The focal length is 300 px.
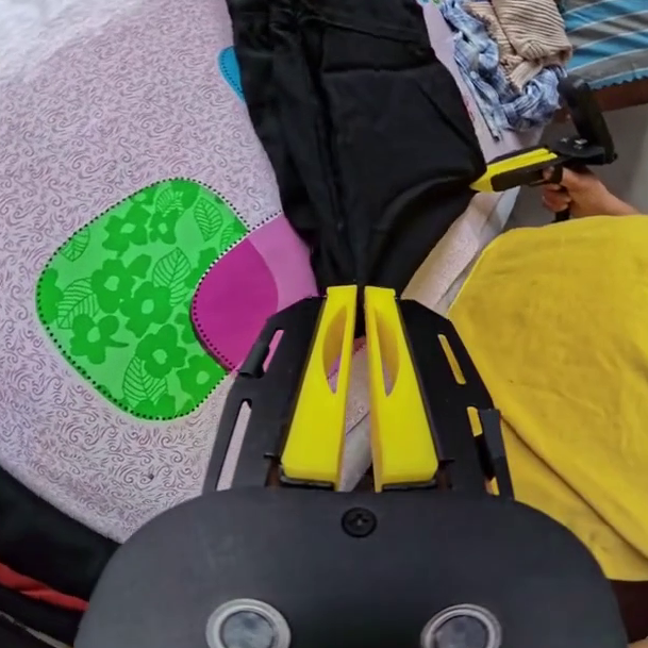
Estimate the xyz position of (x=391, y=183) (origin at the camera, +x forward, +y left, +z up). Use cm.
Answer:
(19.7, -4.8, 10.1)

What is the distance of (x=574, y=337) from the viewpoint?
0.503 feet

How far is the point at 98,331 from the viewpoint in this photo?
0.12m

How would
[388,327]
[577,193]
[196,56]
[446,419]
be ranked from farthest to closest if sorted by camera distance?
[577,193]
[196,56]
[388,327]
[446,419]

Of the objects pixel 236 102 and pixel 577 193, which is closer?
pixel 236 102

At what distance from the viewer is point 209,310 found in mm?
160

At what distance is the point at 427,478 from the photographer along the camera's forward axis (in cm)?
6.3

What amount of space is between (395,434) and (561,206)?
1.101 feet

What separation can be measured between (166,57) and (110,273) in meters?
0.14

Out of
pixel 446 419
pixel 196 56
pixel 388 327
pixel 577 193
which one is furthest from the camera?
pixel 577 193

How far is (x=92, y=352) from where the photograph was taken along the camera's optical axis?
0.12 m

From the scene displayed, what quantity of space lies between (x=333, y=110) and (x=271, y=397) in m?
0.19

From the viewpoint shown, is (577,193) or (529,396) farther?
(577,193)

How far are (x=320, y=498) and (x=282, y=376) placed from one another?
39 millimetres

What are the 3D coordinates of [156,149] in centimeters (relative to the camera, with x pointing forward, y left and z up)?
(13.5, 9.5, 9.4)

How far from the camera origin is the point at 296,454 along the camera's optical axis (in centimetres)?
6.8

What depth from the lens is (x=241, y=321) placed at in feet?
0.56

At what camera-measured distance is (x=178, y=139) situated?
0.461 feet

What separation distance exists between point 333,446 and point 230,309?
118 millimetres

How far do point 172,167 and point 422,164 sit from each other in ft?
0.59

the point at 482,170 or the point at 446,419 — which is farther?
the point at 482,170

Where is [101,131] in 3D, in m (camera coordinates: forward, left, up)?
(0.115, 0.124, 0.099)

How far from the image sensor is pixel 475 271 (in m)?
0.29
